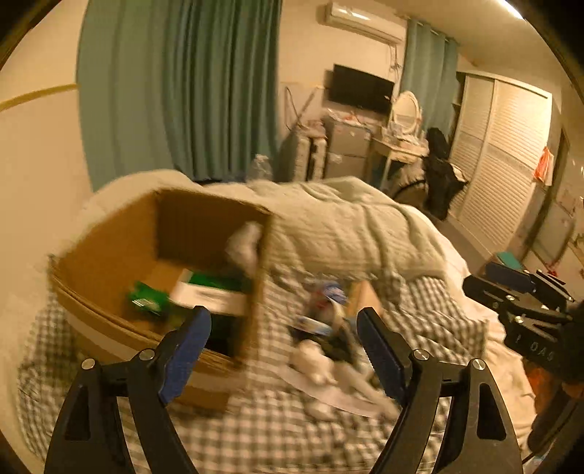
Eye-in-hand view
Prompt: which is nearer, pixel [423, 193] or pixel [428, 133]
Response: pixel [423, 193]

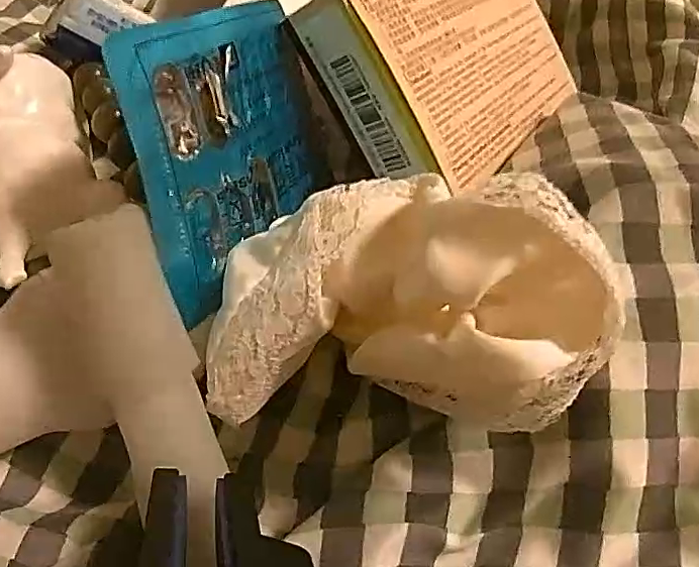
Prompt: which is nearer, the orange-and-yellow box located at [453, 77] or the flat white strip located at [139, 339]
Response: flat white strip

